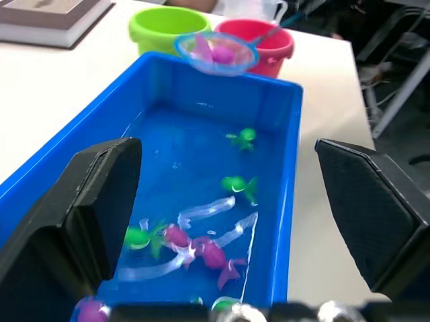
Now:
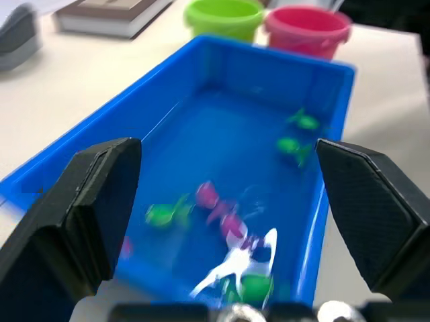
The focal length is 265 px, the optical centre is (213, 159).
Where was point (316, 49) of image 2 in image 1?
[262, 65]
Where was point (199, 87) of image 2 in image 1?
[148, 106]
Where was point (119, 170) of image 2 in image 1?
on the gripper
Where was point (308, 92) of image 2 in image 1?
[258, 109]
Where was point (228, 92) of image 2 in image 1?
[180, 110]
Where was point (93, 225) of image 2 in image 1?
on the gripper
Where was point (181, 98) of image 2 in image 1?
[130, 121]
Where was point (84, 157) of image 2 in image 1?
on the gripper
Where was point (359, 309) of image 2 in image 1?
on the gripper
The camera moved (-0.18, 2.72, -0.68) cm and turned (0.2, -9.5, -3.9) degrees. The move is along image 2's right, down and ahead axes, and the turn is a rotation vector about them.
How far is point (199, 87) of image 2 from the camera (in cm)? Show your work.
In image 1: (148, 106)
Lens distortion: small
Without the rotation = (148, 106) rotated by (-0.2, 9.5, 3.9) degrees = (197, 106)
Disparity in y = 106 - 87 = 19 px
Pixels from centre = 106 - 159 = -53 px
Depth = (focal length * move down - pixels from centre * move ahead) / disparity = (265 * 2.72 - (-53) * (-0.68)) / 19 = (720.8 - 36.04) / 19 = 684.76 / 19 = 36.0 cm
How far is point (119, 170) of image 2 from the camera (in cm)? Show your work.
In image 1: it moves with the camera, so can't triangulate
Depth by eye: about 7.2 cm
